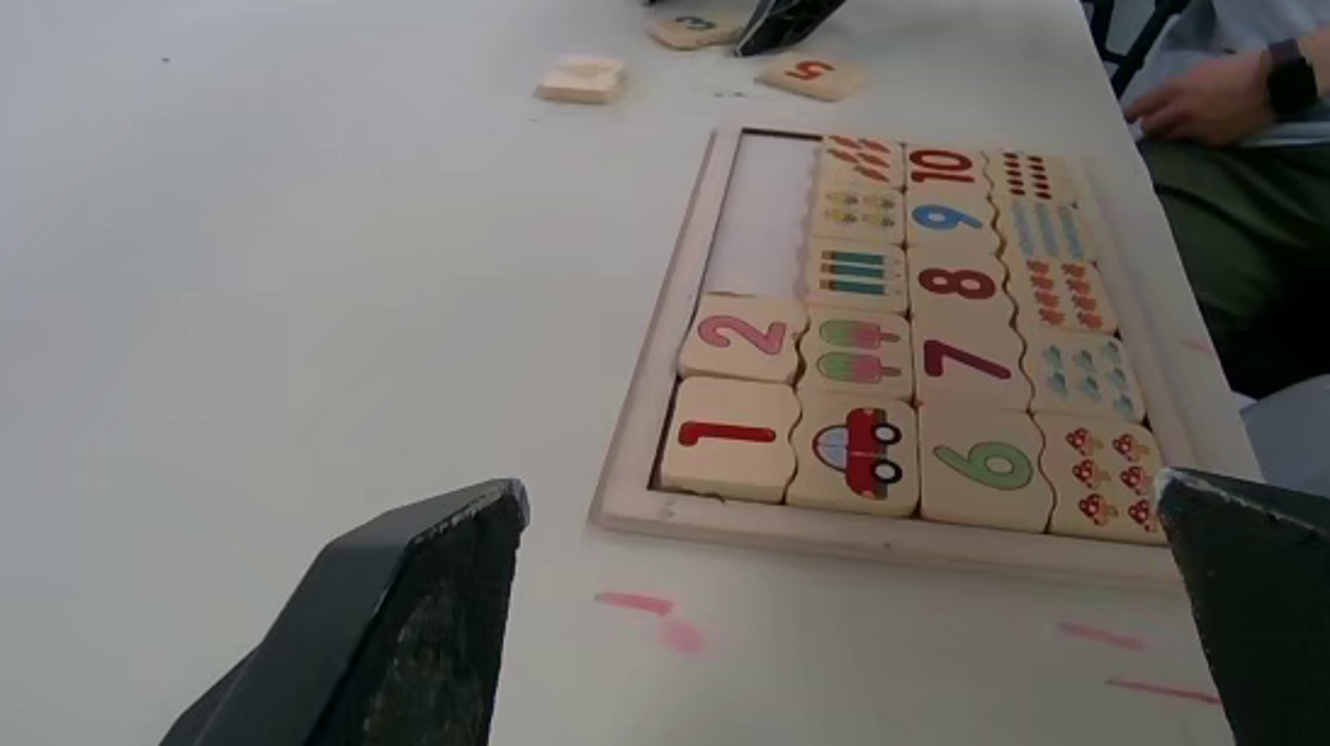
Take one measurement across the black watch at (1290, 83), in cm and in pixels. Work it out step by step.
Actual size ≈ 6.5 cm
Edges: (1280, 41), (1298, 112)
Size in the image = √((1298 − 1280)² + (112 − 41)²) = 73 px
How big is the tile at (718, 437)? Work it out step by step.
Actual size ≈ 2.7 cm
Edges: (670, 432), (789, 445)
Size in the image = √((789 − 670)² + (445 − 432)²) = 120 px
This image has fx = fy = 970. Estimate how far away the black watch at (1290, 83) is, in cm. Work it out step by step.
Depth = focal length × actual size ÷ size in the image = 970 × 6.5 ÷ 73 = 86.4 cm
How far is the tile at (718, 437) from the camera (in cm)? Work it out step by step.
Depth = focal length × actual size ÷ size in the image = 970 × 2.7 ÷ 120 = 21.8 cm
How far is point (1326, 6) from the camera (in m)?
0.88
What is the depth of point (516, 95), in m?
0.36
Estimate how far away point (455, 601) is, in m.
0.08
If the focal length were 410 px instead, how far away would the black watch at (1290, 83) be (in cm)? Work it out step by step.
Depth = focal length × actual size ÷ size in the image = 410 × 6.5 ÷ 73 = 36.5 cm
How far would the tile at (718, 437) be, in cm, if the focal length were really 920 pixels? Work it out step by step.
Depth = focal length × actual size ÷ size in the image = 920 × 2.7 ÷ 120 = 20.7 cm
